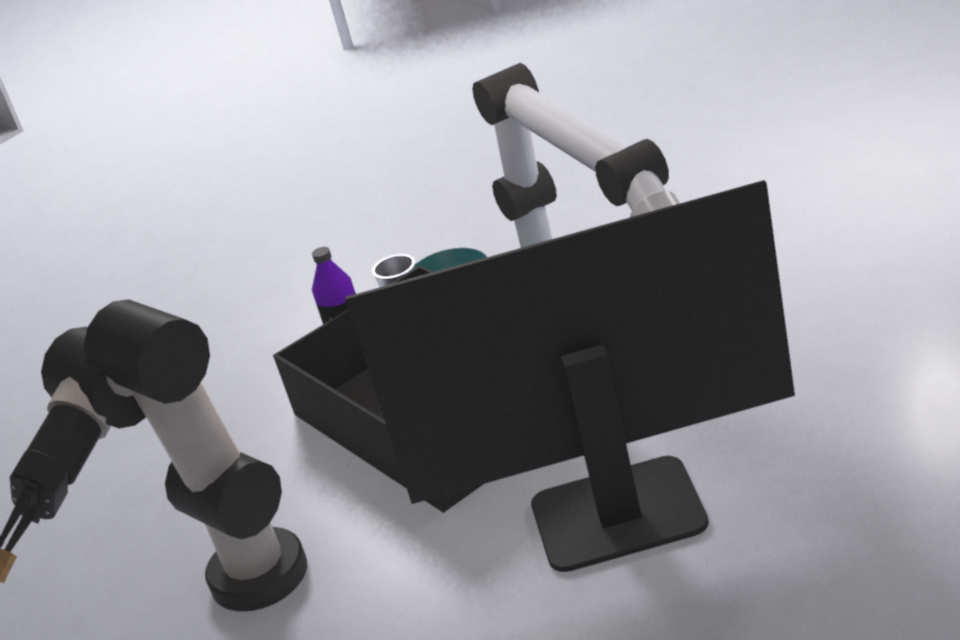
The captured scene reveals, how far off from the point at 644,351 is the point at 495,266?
0.238 meters

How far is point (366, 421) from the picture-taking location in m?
2.144

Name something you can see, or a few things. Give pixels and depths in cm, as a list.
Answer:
- monitor (584, 365): 183.4 cm

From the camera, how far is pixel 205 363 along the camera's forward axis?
6.004 ft

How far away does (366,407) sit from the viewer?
7.697 feet

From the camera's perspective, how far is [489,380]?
1.854 m

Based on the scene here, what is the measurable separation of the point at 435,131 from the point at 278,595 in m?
1.405

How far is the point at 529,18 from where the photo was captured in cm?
357.6

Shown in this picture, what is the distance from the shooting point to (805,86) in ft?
9.668

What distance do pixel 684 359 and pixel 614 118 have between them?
4.013 ft

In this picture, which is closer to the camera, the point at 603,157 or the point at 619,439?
the point at 619,439

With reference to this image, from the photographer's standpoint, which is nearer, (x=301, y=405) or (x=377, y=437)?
(x=377, y=437)

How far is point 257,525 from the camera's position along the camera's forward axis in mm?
1957

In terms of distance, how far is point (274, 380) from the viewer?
2.478 metres

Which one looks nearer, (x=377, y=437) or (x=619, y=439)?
(x=619, y=439)

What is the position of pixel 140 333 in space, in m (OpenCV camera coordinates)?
(-0.408, 0.016, 1.770)

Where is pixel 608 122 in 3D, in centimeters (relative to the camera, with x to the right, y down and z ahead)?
(26.3, -40.4, 300.9)

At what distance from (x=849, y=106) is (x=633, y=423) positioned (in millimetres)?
1178
